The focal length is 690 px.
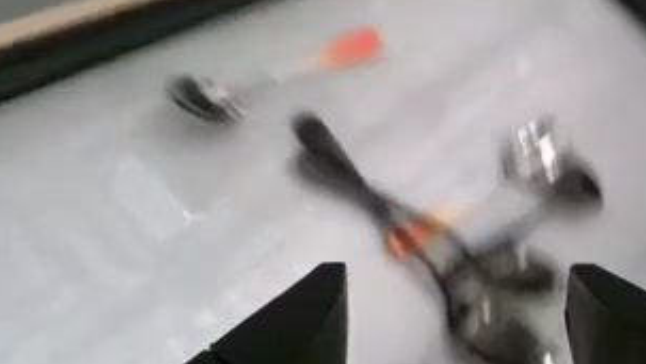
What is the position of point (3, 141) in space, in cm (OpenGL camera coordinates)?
(-14.7, 1.9, -33.5)

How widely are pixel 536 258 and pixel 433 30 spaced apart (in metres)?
0.190

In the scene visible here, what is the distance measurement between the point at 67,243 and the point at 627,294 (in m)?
0.280

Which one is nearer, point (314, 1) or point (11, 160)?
point (11, 160)

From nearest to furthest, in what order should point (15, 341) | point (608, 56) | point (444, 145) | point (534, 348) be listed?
point (15, 341)
point (534, 348)
point (444, 145)
point (608, 56)

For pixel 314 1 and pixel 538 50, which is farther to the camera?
pixel 538 50

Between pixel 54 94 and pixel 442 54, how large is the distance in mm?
261

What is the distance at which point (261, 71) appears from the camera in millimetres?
417

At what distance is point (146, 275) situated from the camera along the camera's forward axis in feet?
1.074

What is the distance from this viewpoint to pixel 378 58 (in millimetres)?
463

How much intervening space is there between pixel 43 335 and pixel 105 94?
0.425 feet

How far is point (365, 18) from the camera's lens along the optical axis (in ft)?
1.576

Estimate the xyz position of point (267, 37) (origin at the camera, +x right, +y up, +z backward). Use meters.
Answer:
(-0.033, 0.090, -0.434)

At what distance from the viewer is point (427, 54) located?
484 mm

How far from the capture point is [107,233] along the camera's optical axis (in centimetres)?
33.1

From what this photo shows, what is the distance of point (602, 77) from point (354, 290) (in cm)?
32.5

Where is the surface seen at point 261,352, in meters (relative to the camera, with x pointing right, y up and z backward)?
(-0.006, -0.018, -0.076)

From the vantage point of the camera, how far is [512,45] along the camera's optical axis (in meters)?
0.532

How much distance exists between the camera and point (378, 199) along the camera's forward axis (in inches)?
15.59

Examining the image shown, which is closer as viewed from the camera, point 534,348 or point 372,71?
point 534,348

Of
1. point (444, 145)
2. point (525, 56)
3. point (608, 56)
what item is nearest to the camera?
point (444, 145)

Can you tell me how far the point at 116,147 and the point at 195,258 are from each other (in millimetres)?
69

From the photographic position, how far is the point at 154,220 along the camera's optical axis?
1.124 ft
